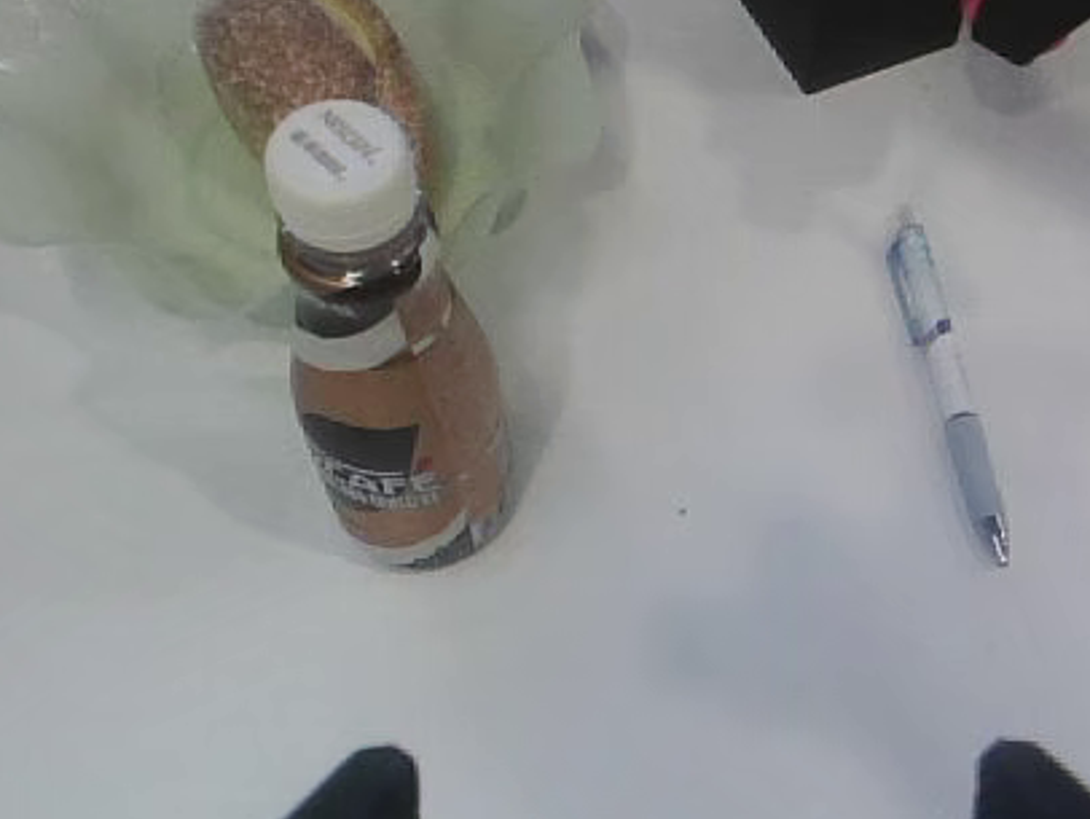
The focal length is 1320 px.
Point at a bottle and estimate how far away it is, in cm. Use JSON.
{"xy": [395, 388], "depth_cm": 34.0}
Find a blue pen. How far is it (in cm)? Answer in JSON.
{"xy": [911, 253], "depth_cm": 48.0}
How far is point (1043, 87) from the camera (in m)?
0.538
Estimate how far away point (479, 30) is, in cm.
50.5
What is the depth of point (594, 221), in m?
0.496
